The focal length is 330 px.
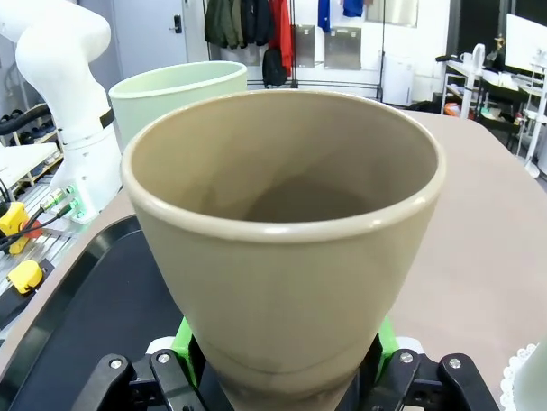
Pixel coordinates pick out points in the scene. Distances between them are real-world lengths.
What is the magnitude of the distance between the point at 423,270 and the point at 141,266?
0.250m

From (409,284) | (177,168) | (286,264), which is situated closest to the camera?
(286,264)

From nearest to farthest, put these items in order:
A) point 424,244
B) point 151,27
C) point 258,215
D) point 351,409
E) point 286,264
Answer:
point 286,264
point 258,215
point 351,409
point 424,244
point 151,27

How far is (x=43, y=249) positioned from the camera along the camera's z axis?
1.705 feet

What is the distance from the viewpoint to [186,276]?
0.066m

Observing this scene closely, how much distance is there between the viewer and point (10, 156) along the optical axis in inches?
30.37

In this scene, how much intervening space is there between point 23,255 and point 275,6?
341.1cm

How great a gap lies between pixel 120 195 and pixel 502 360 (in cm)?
43.5

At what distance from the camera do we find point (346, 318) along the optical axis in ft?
0.229

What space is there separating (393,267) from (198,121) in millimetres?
75

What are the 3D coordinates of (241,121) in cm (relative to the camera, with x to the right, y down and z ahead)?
(-1.1, -3.0, 11.2)

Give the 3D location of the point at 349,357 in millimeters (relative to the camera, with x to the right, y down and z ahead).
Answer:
(22, 44, 87)

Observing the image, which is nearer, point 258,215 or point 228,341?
point 228,341

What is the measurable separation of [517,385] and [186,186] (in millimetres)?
238

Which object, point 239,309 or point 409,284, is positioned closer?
point 239,309

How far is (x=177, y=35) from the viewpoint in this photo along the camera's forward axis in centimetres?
313.1

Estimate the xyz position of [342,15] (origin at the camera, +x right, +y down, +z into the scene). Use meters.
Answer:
(0.762, -2.124, 3.165)

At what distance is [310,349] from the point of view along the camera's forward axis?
0.075 m

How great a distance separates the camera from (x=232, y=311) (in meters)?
0.067

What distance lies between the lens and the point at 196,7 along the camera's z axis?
3178 mm

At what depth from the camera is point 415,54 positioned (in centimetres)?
325.8

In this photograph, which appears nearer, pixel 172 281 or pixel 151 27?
pixel 172 281

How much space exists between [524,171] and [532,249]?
21.1 cm
